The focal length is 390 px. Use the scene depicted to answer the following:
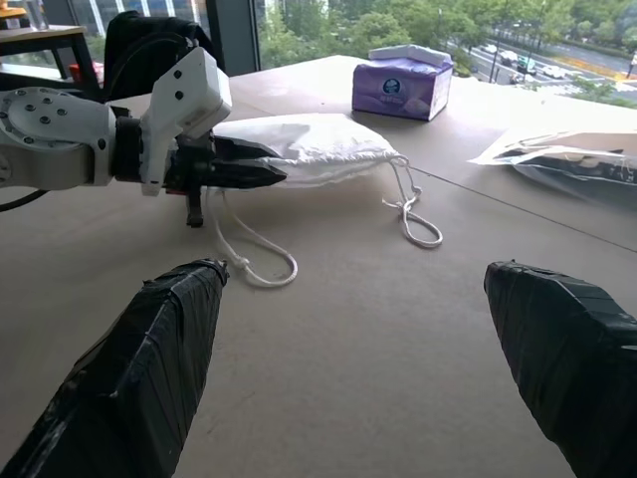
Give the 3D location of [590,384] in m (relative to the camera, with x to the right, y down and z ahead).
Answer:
(0.046, 0.024, 0.064)

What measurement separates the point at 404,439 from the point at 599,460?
133mm

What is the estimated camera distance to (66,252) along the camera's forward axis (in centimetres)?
30.7

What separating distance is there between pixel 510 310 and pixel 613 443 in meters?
0.032

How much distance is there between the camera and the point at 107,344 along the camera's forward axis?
62 millimetres

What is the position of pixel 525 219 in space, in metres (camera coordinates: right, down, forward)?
(0.182, -0.016, 0.336)

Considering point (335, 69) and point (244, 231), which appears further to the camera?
point (335, 69)

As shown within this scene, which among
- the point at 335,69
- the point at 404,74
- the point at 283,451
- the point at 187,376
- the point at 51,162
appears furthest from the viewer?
the point at 335,69

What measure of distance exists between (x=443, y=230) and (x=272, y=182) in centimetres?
15.2

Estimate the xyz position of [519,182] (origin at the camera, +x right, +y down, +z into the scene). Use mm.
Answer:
(207, -56, 393)

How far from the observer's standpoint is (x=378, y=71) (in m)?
0.535

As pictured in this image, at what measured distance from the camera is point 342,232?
32.4cm

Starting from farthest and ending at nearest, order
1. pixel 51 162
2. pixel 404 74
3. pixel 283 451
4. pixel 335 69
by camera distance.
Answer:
pixel 335 69, pixel 404 74, pixel 51 162, pixel 283 451

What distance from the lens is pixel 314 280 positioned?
275 mm

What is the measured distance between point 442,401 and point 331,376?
5.7cm

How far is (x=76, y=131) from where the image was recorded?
0.258 m

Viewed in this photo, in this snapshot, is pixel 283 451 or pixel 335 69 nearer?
pixel 283 451

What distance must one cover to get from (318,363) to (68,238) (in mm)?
240

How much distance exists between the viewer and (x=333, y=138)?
402 millimetres

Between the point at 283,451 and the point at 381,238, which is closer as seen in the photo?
the point at 283,451

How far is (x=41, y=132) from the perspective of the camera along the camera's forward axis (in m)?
0.247

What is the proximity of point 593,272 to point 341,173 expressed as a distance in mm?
213

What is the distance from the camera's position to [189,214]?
0.326 m
